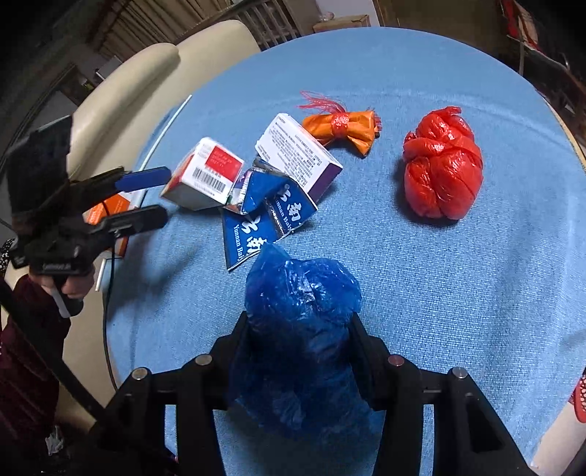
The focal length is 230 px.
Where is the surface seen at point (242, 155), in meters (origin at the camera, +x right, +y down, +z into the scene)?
(-0.056, -0.104, 0.210)

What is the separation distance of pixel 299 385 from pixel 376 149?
0.545 ft

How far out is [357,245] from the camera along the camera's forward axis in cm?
13.3

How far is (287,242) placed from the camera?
0.15 m

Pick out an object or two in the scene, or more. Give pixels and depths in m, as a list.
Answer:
- bench (458, 278): 0.102 m

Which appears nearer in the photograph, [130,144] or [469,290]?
[469,290]

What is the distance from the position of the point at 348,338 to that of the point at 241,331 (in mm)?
50

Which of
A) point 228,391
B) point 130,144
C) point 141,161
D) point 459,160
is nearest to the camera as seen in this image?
point 228,391

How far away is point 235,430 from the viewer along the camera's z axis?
0.12 meters

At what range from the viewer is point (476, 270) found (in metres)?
0.10

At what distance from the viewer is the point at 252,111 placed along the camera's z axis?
0.802 ft

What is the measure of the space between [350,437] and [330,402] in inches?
1.35

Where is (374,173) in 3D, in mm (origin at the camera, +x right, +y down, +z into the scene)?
(55, -60, 146)

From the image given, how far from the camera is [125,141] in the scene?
390mm

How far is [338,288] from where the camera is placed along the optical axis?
0.342 feet

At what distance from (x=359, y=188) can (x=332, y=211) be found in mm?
26

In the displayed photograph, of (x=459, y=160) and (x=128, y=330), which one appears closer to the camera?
(x=459, y=160)

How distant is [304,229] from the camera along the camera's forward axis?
0.15m
